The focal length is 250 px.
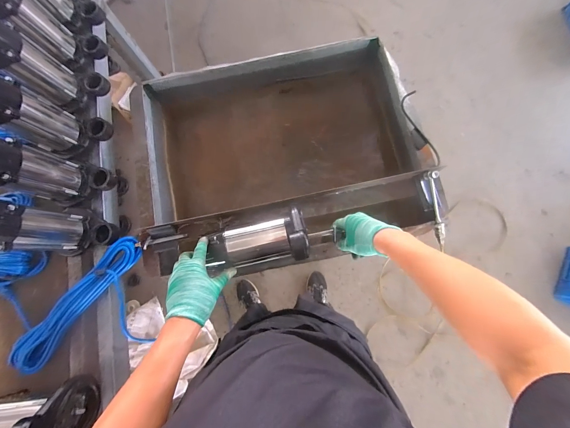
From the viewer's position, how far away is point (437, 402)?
125.8cm

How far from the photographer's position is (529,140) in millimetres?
1307

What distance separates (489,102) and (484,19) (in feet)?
2.520

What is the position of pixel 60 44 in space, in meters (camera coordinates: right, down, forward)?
(-0.585, -0.443, 0.648)

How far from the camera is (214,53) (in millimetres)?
1538

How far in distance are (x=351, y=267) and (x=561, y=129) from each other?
131.9 centimetres

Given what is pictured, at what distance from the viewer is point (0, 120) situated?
0.510 metres

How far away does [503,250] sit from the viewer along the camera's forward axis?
1317 mm

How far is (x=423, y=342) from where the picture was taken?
1.235 metres

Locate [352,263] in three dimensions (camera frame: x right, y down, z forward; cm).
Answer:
(36.4, 26.7, 134.2)

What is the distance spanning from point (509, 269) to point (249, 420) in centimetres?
159.3

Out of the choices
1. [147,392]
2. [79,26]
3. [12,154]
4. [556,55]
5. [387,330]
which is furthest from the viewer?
[556,55]

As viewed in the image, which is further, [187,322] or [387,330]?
[387,330]

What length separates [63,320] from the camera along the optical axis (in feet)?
1.892

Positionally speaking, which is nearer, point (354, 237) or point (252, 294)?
point (354, 237)

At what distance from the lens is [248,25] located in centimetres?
156.9

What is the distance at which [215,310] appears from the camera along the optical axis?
4.461ft

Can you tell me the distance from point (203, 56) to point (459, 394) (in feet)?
7.484

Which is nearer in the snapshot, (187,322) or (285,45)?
(187,322)

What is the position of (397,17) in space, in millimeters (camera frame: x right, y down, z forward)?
(830, -1442, 1825)

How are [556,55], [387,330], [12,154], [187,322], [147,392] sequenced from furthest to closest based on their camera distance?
[556,55] > [387,330] > [12,154] > [187,322] > [147,392]

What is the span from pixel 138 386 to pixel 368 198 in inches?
22.42

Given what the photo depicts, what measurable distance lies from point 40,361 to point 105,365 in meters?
0.135
